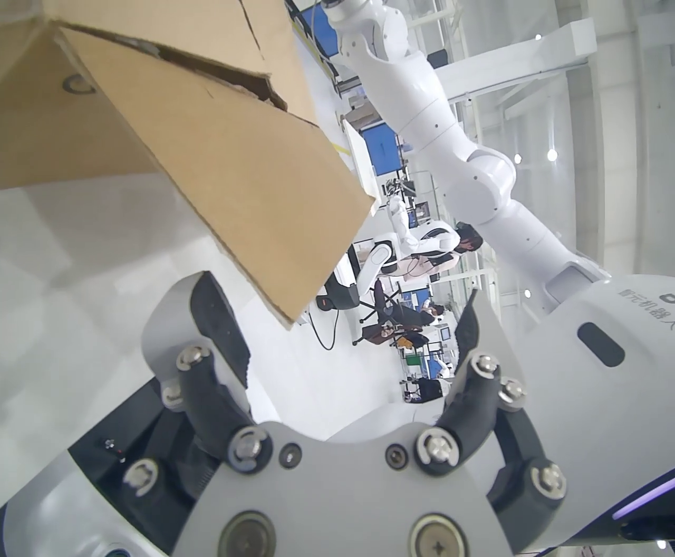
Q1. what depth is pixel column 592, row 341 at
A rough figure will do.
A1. ~10 in

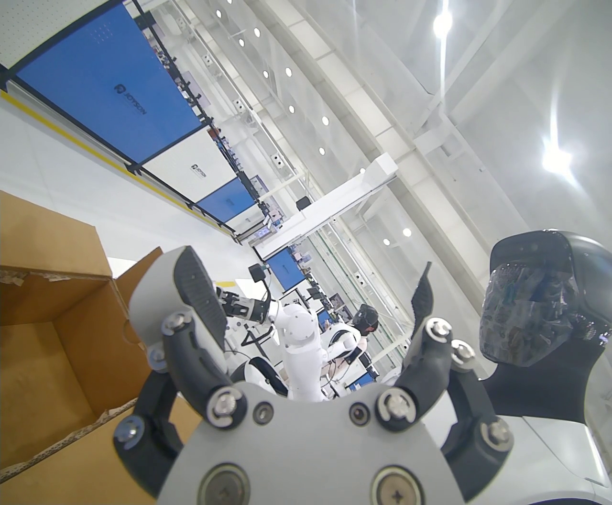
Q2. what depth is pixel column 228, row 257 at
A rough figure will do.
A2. ~169 in

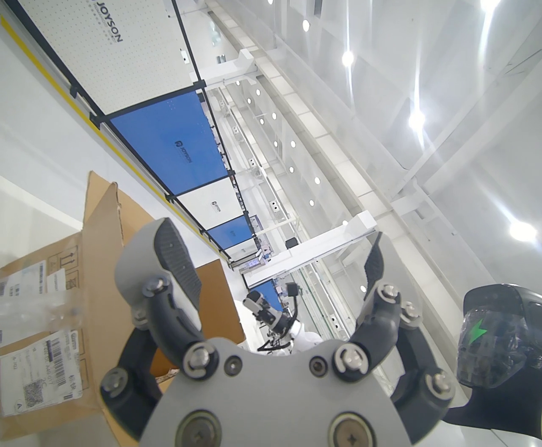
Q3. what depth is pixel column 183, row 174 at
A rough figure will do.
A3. ~113 in

